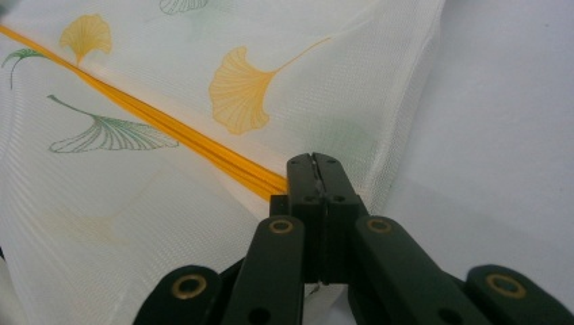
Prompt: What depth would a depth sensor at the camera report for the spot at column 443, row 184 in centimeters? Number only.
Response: 10.1

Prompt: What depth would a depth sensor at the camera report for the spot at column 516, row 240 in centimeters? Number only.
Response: 8.9

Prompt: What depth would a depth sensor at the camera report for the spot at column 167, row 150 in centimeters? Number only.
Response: 13.3

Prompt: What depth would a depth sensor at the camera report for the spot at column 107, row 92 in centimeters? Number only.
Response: 17.4

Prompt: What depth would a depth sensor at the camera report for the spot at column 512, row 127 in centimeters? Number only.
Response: 10.1

